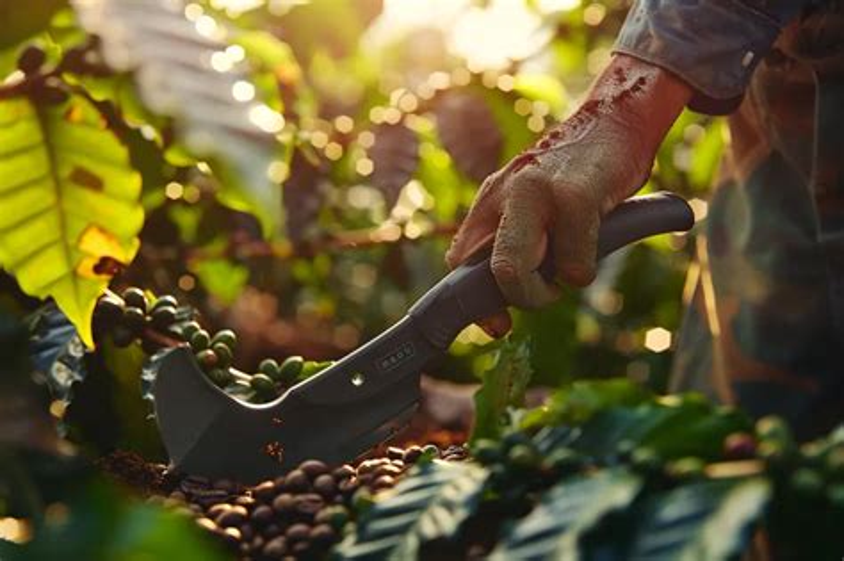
Seen from the camera, the machete at (351, 380) lies at a depth of five feet.
The black machete handle at (486, 296) is at a depth of five feet.
Physically, out of the machete at (351, 380) and the black machete handle at (486, 296), the larger is the machete.
